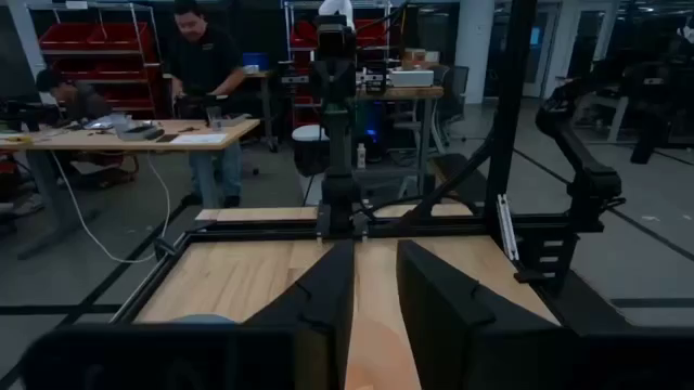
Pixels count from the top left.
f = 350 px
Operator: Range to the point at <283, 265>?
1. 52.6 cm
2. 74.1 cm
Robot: 2
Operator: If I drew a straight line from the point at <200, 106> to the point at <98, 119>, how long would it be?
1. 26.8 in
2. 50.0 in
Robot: 1
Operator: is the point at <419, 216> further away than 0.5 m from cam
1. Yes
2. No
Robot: 1
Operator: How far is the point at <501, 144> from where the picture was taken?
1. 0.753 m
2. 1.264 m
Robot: 1
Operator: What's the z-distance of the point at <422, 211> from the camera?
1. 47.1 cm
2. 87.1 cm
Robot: 2
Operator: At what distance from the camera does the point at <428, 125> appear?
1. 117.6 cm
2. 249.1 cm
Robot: 2
